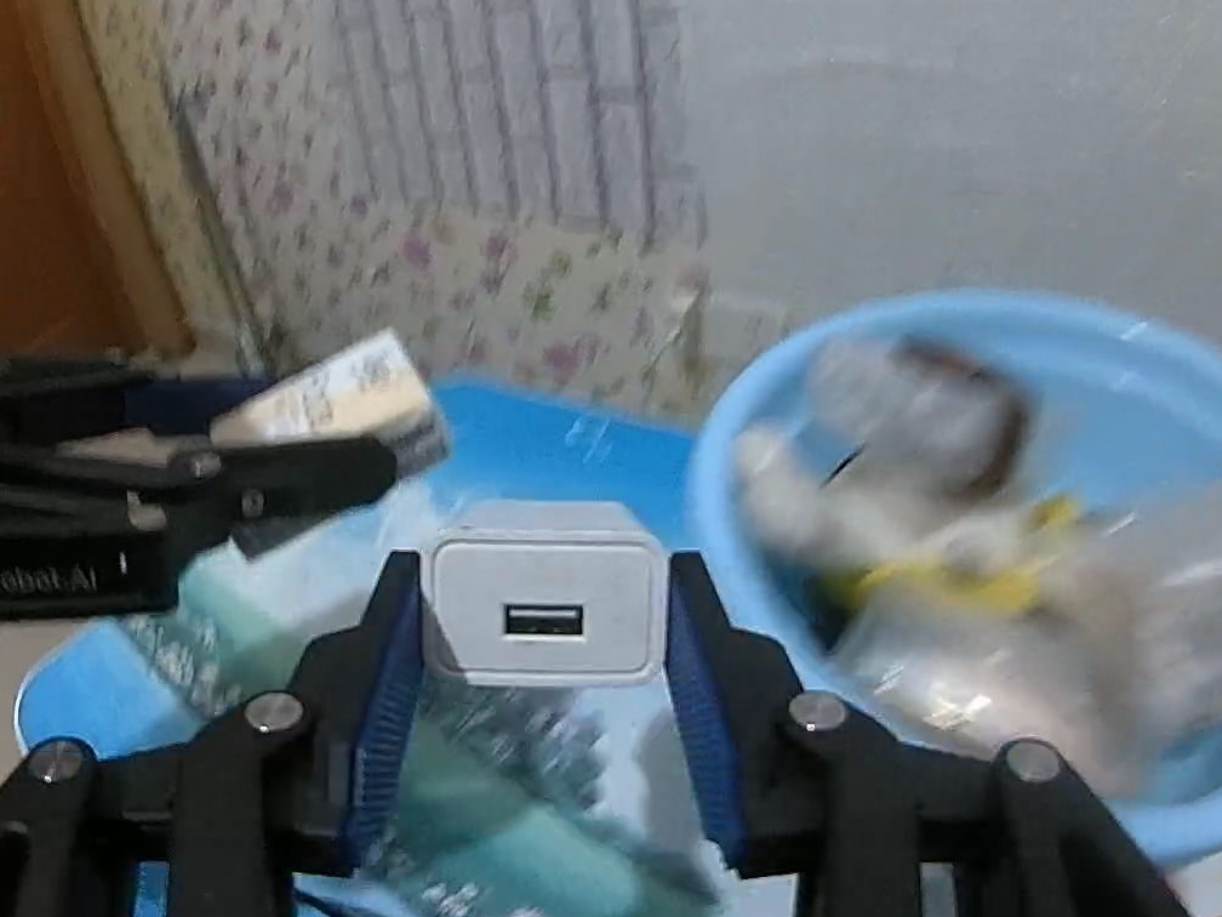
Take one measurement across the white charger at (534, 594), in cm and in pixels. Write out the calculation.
Actual size ≈ 3.7 cm
Opposite edges: (424, 594), (668, 594)
Size in the image = 668 - 424 = 244 px
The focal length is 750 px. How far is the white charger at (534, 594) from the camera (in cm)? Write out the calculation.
Depth = focal length · actual size / size in the image = 750 · 3.7 / 244 = 11.4 cm
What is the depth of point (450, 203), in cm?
112.4
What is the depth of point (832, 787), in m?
0.064
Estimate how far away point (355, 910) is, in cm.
19.2
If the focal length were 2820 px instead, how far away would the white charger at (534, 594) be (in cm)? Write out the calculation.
Depth = focal length · actual size / size in the image = 2820 · 3.7 / 244 = 42.8 cm
